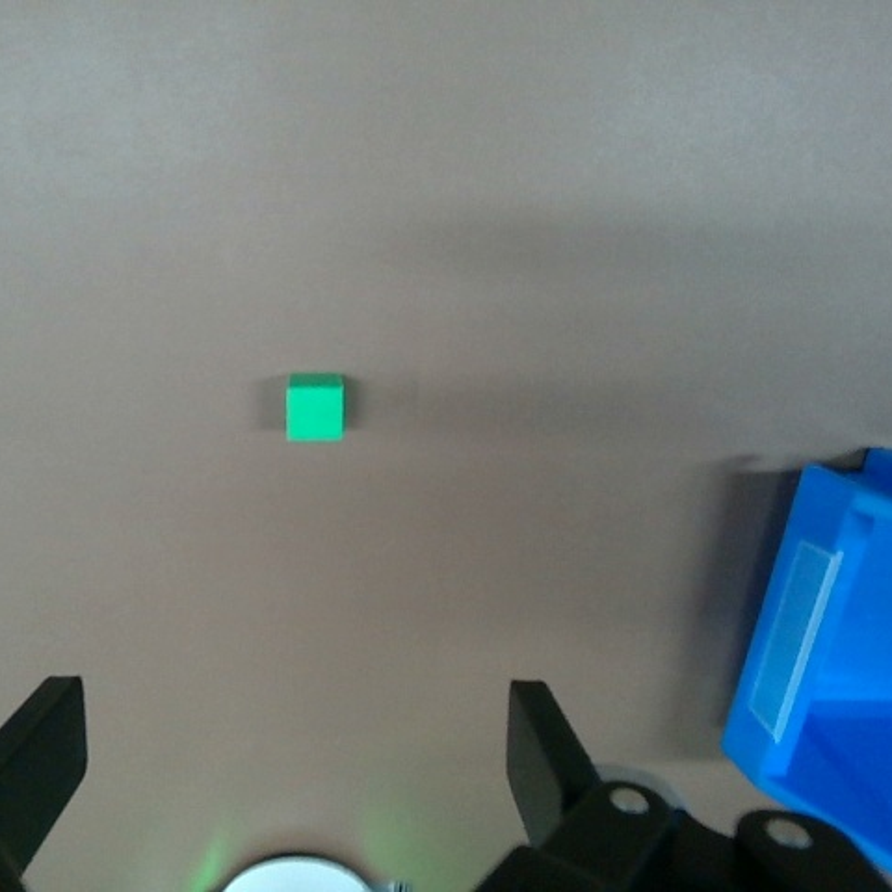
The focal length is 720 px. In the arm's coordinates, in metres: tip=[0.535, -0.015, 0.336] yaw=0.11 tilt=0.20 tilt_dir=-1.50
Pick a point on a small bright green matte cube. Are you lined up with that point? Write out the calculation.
Small bright green matte cube: at (314, 391)
Where the gripper would land: (329, 415)
Offset right in the picture: about -0.008 m
Offset up in the picture: about 0.015 m
Picture right, in the arm's axes = (cos(yaw), sin(yaw)) = (cos(0.11), sin(0.11)) = (0.994, 0.110)
Picture up, in the arm's axes = (-sin(yaw), cos(yaw)) = (-0.110, 0.994)
Move = offset right * picture right + offset up * picture up = -0.008 * (0.994, 0.110) + 0.015 * (-0.110, 0.994) = (-0.010, 0.014) m
New position = tip + move = (0.535, -0.015) + (-0.010, 0.014) = (0.525, -0.001) m
Distance to move = sqrt((-0.010)^2 + 0.014^2) = 0.017 m
Lined up (within 0.02 m)? 0.017 < 0.02, so yes
